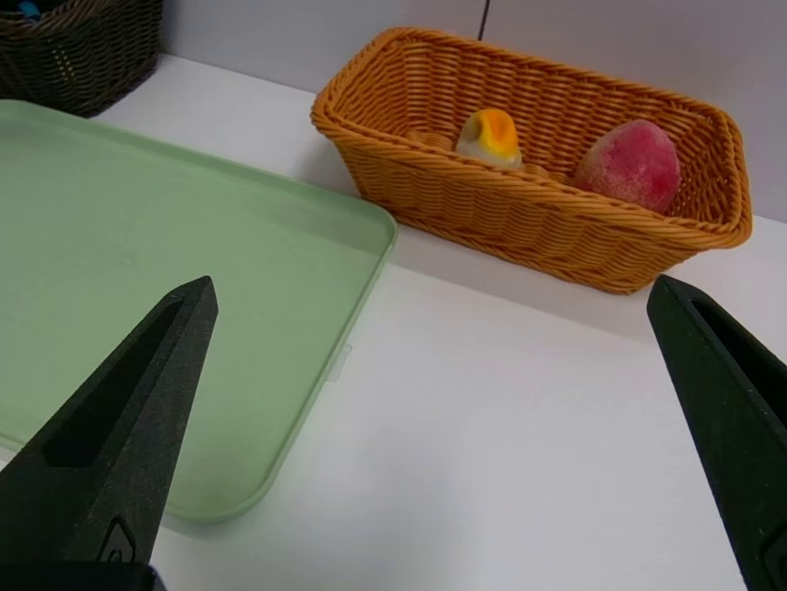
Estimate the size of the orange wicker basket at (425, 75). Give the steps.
Physical span ≈ 28.9 cm
Opposite edges: (314, 105), (751, 221)
Apparent span = √((751 - 314)² + (221 - 105)²) = 452 px
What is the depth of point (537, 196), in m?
0.346
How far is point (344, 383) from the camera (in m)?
0.340
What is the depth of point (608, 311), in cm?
40.5
